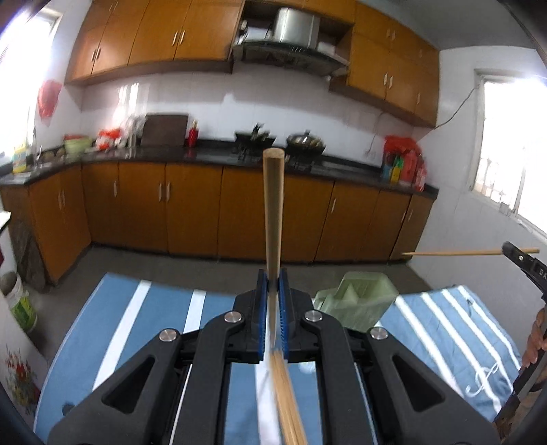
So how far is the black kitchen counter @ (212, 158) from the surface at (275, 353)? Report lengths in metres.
1.230
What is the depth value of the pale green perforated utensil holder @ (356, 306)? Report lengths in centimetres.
28.3
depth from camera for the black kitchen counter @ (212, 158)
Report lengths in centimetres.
129.0
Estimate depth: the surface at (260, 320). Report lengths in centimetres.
7.9
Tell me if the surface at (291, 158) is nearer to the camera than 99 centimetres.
No.
